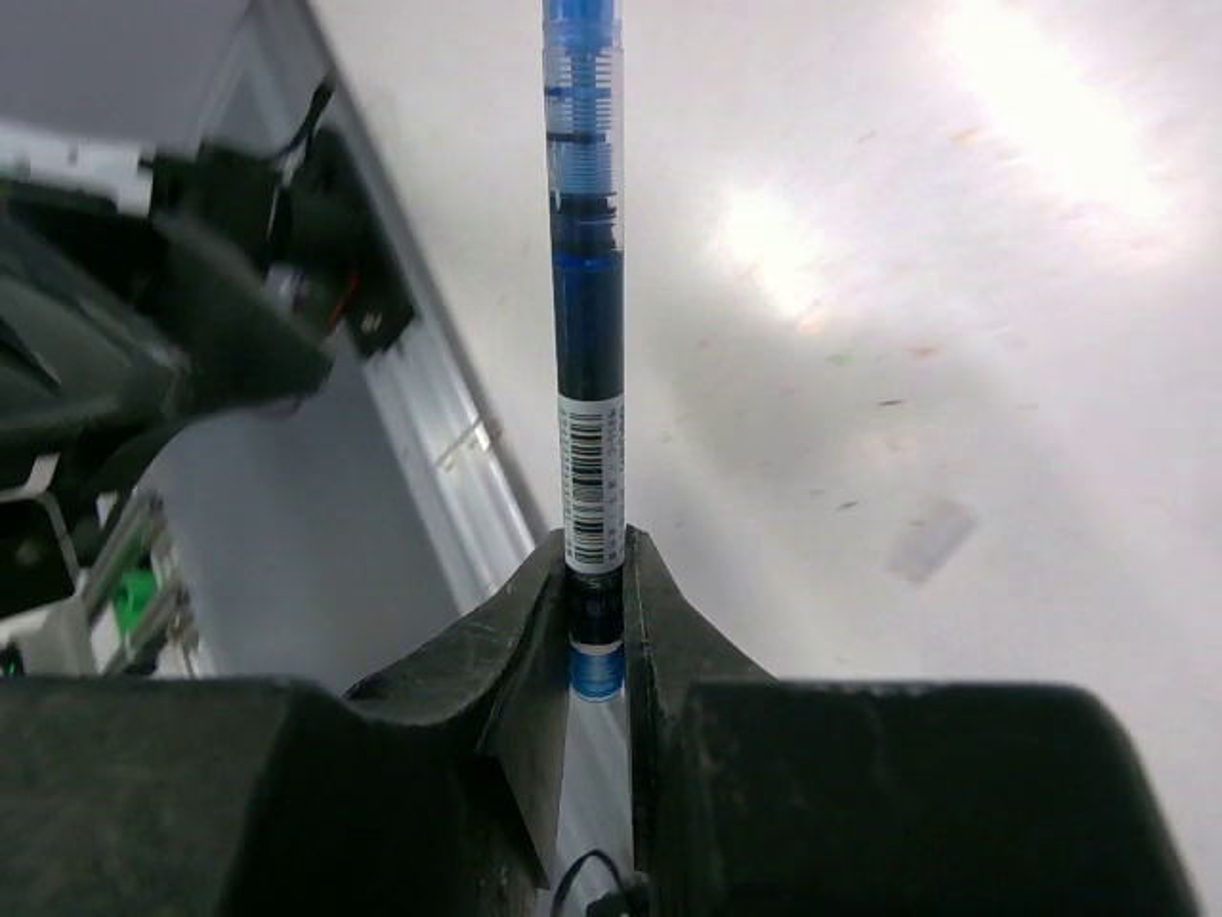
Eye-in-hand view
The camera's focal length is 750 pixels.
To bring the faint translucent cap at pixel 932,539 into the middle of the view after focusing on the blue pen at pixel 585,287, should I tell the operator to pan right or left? Right
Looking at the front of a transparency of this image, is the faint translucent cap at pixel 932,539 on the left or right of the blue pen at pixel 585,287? Right
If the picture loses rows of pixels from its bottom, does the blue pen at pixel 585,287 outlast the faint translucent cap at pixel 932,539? Yes
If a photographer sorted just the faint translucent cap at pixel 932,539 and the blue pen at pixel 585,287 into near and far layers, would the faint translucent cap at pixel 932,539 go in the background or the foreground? The background
